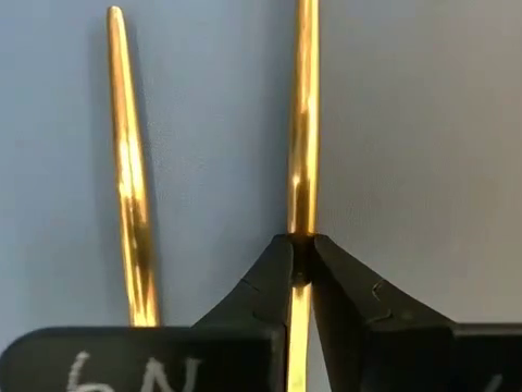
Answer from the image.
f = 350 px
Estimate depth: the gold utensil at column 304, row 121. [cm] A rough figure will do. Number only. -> 10
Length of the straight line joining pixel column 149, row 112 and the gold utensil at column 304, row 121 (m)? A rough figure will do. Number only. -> 0.04
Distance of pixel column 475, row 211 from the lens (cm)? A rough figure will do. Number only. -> 11
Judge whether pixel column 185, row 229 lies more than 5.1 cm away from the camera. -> yep
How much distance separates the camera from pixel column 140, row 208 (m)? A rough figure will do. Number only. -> 0.10
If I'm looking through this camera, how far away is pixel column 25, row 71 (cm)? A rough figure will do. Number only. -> 10
